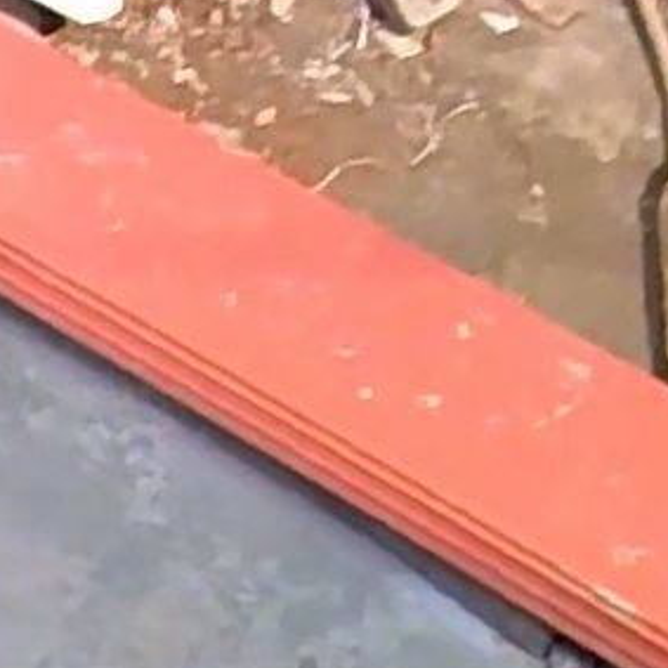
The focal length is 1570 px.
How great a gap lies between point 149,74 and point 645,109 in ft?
1.746

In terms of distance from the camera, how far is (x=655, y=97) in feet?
5.598

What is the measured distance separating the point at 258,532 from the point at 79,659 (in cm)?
19.3

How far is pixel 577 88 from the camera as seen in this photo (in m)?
1.696

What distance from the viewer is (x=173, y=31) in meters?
1.688

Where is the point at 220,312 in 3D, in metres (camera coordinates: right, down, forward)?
(-0.100, -0.019, 1.374)

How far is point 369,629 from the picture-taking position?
136.3 centimetres

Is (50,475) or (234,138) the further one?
(234,138)

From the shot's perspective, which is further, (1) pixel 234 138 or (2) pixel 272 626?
(1) pixel 234 138

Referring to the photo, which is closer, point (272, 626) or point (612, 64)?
point (272, 626)

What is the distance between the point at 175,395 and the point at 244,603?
0.191 metres

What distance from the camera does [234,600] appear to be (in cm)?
136.3

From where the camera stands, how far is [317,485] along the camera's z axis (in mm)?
1358

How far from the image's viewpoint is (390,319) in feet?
4.461

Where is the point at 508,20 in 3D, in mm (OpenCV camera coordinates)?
(191, -344, 1730)

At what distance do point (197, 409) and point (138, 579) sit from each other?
15.7cm

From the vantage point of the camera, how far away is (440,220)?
1.642m

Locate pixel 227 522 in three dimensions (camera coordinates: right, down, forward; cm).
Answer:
(-9.5, 16.8, 139.8)

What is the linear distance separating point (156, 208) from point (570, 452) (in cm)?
41.8

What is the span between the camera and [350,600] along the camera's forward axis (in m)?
1.367

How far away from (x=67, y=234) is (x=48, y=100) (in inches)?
6.77
